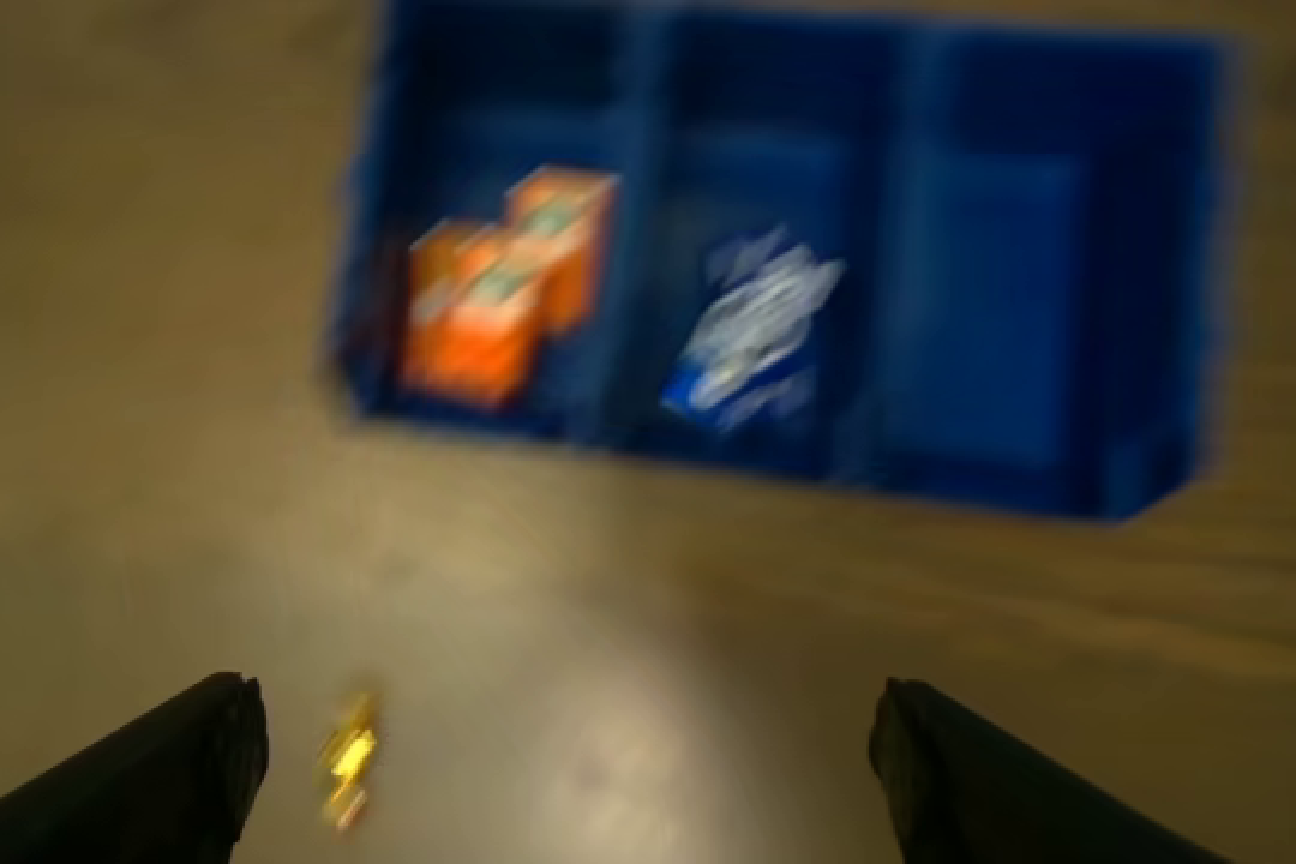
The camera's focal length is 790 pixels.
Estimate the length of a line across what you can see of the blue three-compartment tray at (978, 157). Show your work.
True size ≈ 28.5 cm
Edges: (355, 222), (1212, 282)
Apparent size = √((1212 − 355)² + (282 − 222)²) = 859 px
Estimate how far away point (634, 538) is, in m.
0.320
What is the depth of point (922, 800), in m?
0.084
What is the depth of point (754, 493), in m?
0.320
